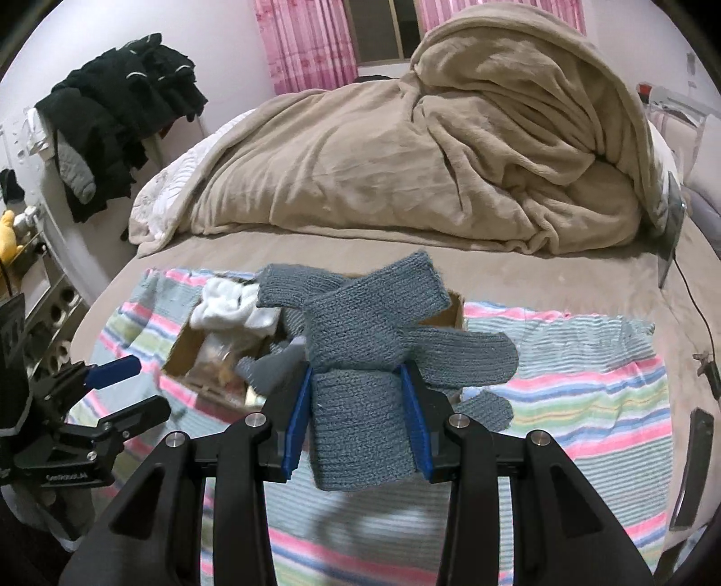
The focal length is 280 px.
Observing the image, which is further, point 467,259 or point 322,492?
point 467,259

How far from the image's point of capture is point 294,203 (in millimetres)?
445

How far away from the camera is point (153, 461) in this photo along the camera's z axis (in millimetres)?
51

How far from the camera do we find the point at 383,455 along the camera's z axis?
0.309 feet

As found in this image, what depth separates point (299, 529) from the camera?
159 millimetres

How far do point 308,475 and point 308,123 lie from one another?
61.6 centimetres

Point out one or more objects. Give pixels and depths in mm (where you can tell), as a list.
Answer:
- cable [689, 290]
- box [189, 352]: 244 mm
- tablet [672, 226]

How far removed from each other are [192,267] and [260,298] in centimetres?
44.4

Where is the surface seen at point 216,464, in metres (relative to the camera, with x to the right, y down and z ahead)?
(-0.040, 0.049, 0.062)

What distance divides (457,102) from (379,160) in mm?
160

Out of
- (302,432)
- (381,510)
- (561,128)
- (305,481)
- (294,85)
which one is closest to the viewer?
(302,432)

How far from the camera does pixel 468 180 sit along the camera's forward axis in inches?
13.36

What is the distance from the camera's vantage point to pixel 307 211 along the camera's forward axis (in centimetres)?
45.4

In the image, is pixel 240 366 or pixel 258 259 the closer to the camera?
pixel 240 366

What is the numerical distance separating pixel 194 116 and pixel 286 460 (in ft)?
6.615

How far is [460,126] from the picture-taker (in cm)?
32.5

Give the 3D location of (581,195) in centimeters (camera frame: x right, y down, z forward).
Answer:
(34.9, -15.5, 30.3)

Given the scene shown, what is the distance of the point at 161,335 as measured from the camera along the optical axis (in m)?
0.346
